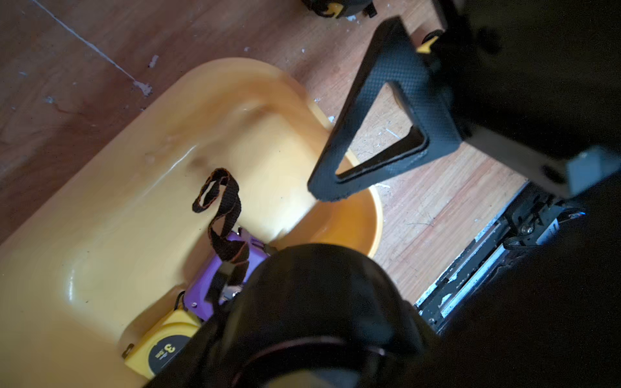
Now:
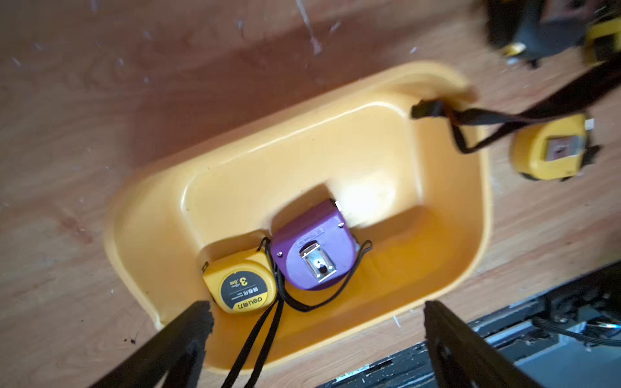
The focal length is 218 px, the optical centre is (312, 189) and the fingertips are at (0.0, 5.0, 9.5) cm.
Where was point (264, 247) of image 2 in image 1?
[181, 303]
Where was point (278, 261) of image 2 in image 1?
[196, 311]
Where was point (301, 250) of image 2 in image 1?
[208, 292]
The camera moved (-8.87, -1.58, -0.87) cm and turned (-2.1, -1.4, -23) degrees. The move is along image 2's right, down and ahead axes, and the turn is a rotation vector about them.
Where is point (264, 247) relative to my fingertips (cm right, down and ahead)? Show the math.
In image 1: (181, 303)
Lens distortion: small
Without the rotation = (181, 303) rotated by (2.1, 1.4, 23) degrees = (158, 235)
Shift in x = 158 - 264 = -106 px
Pixels from centre = 158 - 312 = -154 px
Depth = (focal length · move right - pixels from centre · move ahead) / shift = (218 · (-8.87) - (-154) · (-0.87)) / (-106) = (-1933.66 - 133.98) / (-106) = -2067.64 / (-106) = 19.5 cm
Right of the camera ≈ -4.3 cm
Down from the camera ≈ 4.9 cm
Offset = (right, down, depth) - fingertips = (-4.3, 4.9, 19.5) - (0.0, 5.0, 9.5) = (-4.3, -0.1, 10.0) cm
Between the fingers? no
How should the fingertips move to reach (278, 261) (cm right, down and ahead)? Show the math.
In image 1: (196, 311)
Lens distortion: small
Without the rotation = (196, 311) rotated by (2.1, 1.4, 23) degrees = (169, 247)
Shift in x = 169 - 278 = -109 px
Pixels from centre = 169 - 312 = -143 px
Depth = (focal length · move right - pixels from centre · move ahead) / shift = (218 · (-8.87) - (-143) · (-0.87)) / (-109) = (-1933.66 - 124.41) / (-109) = -2058.07 / (-109) = 18.9 cm
Right of the camera ≈ -2.9 cm
Down from the camera ≈ 5.8 cm
Offset = (right, down, depth) - fingertips = (-2.9, 5.8, 18.9) - (0.0, 5.0, 9.5) = (-2.9, 0.8, 9.4) cm
Between the fingers? no
